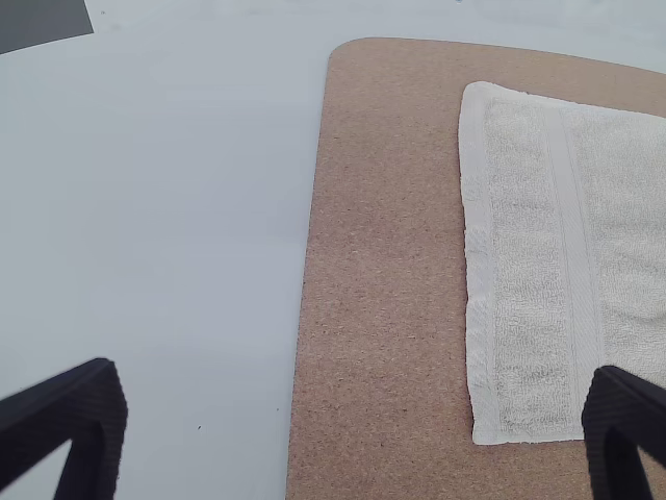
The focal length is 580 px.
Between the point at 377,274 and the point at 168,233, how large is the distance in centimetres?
13.8

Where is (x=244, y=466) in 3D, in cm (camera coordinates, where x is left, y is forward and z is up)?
(6.0, 28.0, -10.8)

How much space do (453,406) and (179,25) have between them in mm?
418

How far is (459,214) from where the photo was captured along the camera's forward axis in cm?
36.1

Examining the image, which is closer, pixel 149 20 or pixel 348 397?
pixel 348 397

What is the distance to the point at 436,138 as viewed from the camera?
0.40 meters

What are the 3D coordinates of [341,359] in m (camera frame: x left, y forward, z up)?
(0.009, 0.310, -0.054)

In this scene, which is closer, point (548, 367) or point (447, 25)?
point (548, 367)

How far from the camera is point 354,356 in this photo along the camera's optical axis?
1.020ft

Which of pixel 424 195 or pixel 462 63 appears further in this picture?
pixel 462 63

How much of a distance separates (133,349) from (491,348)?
20.8cm

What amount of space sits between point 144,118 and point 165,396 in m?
0.23

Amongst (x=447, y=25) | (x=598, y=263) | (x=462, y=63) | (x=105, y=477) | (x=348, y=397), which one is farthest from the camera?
(x=447, y=25)

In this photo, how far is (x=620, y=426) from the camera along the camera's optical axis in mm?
82

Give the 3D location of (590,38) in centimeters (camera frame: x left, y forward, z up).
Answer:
(-22.7, 48.0, 21.8)

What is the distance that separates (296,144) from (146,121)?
127 mm

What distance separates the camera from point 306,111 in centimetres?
41.2

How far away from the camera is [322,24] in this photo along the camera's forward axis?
474 mm

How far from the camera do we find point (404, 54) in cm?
44.8

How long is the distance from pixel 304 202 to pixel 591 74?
283 millimetres

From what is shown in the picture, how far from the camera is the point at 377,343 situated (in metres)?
0.32

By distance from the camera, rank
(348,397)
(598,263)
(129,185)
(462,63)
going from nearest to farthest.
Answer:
1. (348,397)
2. (598,263)
3. (129,185)
4. (462,63)

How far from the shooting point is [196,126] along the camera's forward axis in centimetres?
40.6
